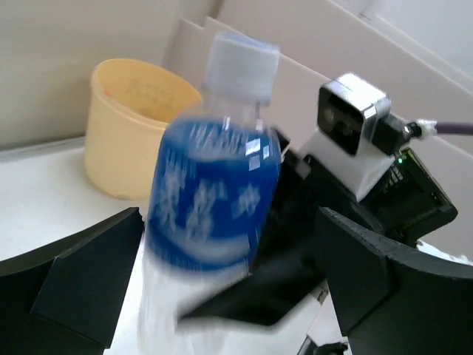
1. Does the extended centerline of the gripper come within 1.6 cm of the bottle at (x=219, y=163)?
No
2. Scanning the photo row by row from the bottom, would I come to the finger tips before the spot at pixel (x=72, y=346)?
No
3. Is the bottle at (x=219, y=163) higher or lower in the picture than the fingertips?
Higher
